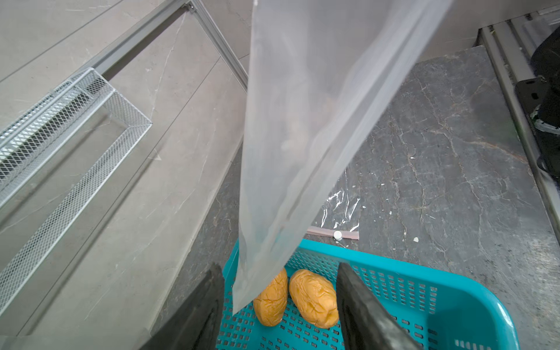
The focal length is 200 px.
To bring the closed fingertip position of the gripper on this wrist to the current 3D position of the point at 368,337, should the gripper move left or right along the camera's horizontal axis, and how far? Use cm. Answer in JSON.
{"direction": "right", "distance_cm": 2.7}

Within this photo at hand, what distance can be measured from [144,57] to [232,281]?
0.592 meters

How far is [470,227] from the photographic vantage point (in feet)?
0.985

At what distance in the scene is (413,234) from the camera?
331 millimetres

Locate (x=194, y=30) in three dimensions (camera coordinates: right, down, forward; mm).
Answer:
(-293, -441, 673)

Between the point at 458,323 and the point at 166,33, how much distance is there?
0.861 m

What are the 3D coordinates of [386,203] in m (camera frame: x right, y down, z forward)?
(0.208, 0.065, 0.380)

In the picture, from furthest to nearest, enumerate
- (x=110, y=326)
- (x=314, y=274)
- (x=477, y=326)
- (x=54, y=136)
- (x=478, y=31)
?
(x=478, y=31) → (x=110, y=326) → (x=54, y=136) → (x=314, y=274) → (x=477, y=326)

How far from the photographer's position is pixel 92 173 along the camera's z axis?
41.9cm

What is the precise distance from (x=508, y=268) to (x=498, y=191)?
11.0 cm

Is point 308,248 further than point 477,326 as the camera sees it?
Yes

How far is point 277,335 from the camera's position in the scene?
34.3cm

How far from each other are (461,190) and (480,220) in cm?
5.2

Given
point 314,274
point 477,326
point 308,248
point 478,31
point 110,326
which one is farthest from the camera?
point 478,31

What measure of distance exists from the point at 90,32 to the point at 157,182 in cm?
35.8

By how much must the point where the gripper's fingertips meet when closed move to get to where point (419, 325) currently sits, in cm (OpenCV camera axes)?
(19.1, 15.3, 17.2)

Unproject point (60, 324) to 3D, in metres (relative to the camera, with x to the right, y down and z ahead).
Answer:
(-0.437, 0.294, 0.392)

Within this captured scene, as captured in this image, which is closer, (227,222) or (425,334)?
(425,334)

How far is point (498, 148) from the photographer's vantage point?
1.110 feet

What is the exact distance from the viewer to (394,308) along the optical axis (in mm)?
289

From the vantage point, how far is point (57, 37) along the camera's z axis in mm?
410

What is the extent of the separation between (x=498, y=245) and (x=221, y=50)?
2.861 feet

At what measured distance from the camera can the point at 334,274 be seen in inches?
12.47

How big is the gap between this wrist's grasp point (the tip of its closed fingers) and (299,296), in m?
0.266

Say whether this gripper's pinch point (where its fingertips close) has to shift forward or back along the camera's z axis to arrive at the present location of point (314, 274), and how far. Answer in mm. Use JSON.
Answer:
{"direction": "forward", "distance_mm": 238}

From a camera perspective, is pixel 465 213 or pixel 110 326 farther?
pixel 110 326

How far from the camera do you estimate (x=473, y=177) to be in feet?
1.095
